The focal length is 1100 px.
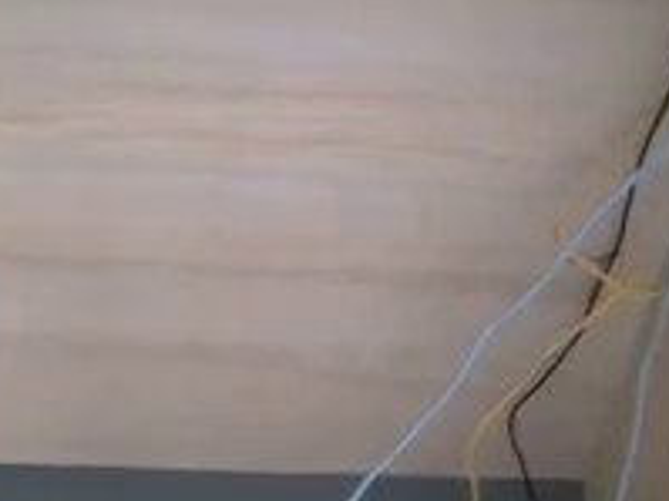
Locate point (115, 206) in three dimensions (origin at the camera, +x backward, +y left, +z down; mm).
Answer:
(-1012, 191, -34)

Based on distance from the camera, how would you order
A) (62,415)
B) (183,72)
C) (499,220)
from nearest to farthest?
(183,72), (499,220), (62,415)

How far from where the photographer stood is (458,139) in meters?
0.967

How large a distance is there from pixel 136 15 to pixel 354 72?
17.5 centimetres

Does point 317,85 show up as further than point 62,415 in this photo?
No

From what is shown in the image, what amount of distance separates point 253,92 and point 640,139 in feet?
1.064

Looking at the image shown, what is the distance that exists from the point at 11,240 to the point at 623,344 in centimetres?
58.8

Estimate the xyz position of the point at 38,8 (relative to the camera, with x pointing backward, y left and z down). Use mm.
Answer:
(-884, 223, -180)

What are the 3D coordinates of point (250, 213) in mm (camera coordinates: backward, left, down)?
(-1019, 73, -28)

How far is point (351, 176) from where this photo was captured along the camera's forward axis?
3.256 feet

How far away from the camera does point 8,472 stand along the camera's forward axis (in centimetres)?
124.4

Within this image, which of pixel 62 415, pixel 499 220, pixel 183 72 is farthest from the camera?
pixel 62 415

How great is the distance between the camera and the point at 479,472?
1.254 meters

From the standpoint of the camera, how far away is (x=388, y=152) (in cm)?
97.6

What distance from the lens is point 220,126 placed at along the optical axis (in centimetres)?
95.6

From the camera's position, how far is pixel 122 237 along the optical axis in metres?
1.037

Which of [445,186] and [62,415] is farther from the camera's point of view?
[62,415]

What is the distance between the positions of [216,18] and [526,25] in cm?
23.7

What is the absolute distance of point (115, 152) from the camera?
38.35 inches

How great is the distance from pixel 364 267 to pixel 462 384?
7.40 inches

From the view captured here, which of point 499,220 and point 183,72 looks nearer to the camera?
point 183,72

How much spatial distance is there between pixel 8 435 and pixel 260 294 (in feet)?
1.152

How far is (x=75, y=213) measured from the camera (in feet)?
3.339
